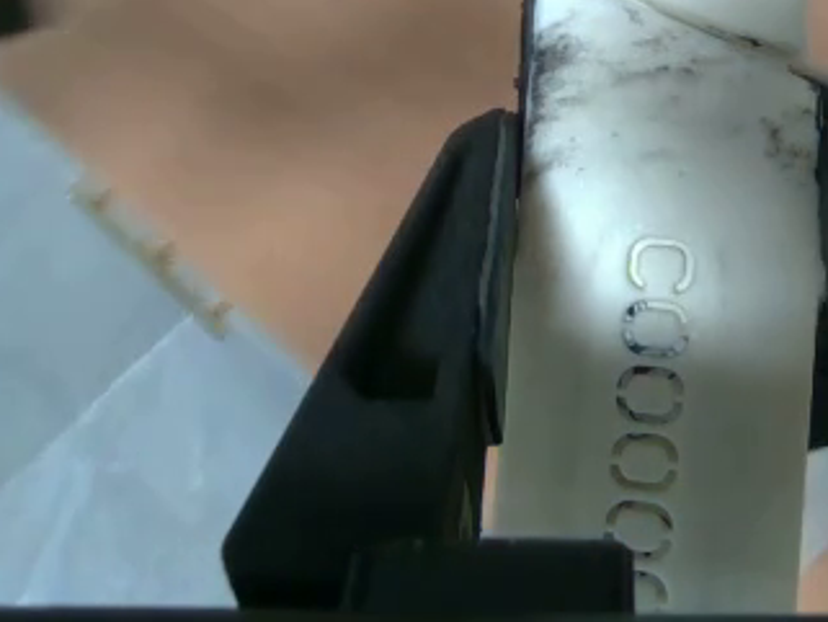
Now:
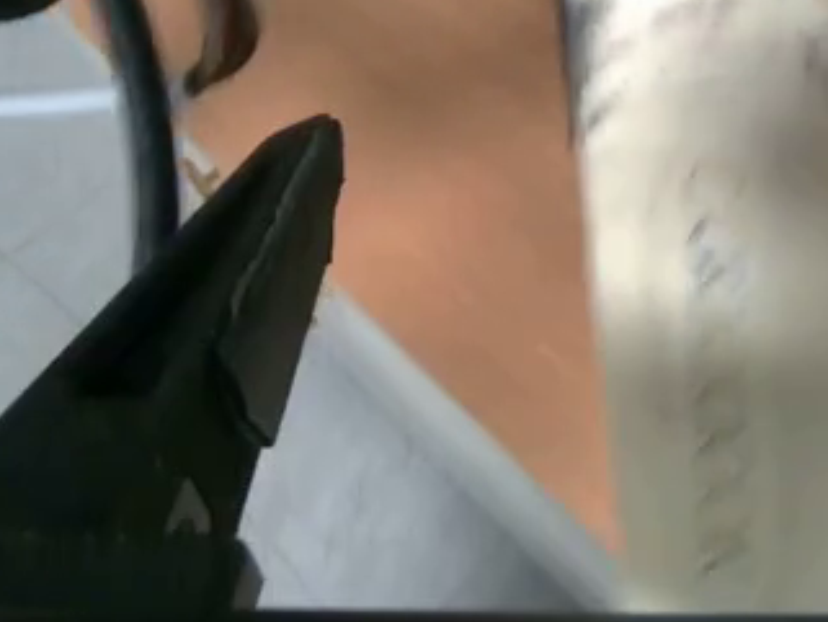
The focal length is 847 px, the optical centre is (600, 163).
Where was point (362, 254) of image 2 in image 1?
[244, 264]
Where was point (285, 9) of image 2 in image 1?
[157, 19]
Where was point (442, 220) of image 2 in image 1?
[322, 227]
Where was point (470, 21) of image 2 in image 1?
[348, 24]
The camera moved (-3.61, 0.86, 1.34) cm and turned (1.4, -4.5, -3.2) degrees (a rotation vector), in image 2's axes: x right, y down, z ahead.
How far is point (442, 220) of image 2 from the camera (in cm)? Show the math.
Same point in image 1: (322, 227)
Lens distortion: small
Corrected for the turn = (322, 227) rotated by (-1.4, 4.5, 3.2) degrees = (390, 233)
Disparity in x = 390 - 442 = -52 px
Pixels from centre = 390 - 600 = -210 px
Depth = (focal length × move right - pixels from centre × move ahead) / disparity = (847 × (-3.61) - (-210) × 1.34) / (-52) = (-3057.67 - (-281.4)) / (-52) = -2776.27 / (-52) = 53.4 cm
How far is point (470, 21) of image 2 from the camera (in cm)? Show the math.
Same point in image 1: (348, 24)
Lens distortion: small
Corrected for the turn = (348, 24) rotated by (-1.4, 4.5, 3.2) degrees = (427, 36)
Disparity in x = 427 - 470 = -43 px
Pixels from centre = 427 - 600 = -173 px
Depth = (focal length × move right - pixels from centre × move ahead) / disparity = (847 × (-3.61) - (-173) × 1.34) / (-43) = (-3057.67 - (-231.82)) / (-43) = -2825.85 / (-43) = 65.7 cm
